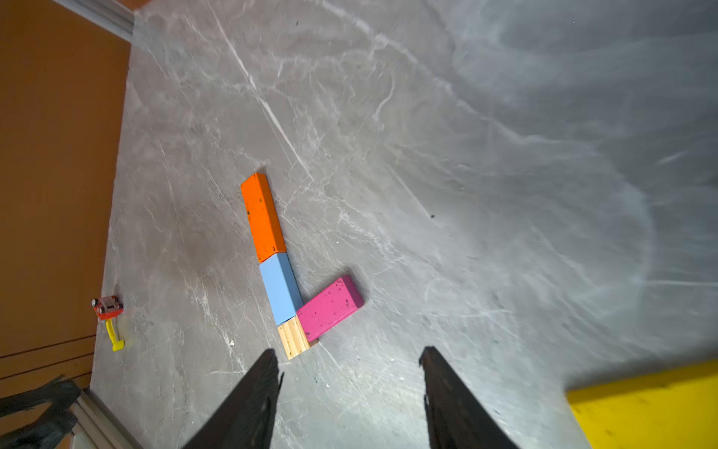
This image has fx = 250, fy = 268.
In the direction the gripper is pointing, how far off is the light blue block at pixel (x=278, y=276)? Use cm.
13.6 centimetres along the approach axis.

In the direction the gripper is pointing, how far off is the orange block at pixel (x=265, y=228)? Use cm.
16.8 centimetres along the approach axis.

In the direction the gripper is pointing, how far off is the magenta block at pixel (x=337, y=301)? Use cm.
10.0 centimetres along the approach axis.

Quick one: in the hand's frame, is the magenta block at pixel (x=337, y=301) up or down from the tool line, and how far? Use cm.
Go 6.6 centimetres down.

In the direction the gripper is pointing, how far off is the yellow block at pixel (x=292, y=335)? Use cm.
10.2 centimetres along the approach axis.

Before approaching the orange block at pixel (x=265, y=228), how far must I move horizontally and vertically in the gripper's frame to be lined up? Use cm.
The gripper should go 9.1 centimetres left and 3.7 centimetres down.

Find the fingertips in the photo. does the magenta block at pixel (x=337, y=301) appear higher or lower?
The magenta block at pixel (x=337, y=301) is higher in the photo.

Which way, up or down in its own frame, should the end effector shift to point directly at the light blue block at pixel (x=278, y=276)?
You'd move down.

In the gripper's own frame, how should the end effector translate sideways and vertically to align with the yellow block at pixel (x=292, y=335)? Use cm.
Aligning the claw with the yellow block at pixel (x=292, y=335) in the tool frame takes 5.6 centimetres left and 10.8 centimetres down.

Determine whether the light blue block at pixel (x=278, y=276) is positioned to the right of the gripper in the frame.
no

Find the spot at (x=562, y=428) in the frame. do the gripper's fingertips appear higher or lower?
In the frame, the gripper's fingertips appear higher than the spot at (x=562, y=428).

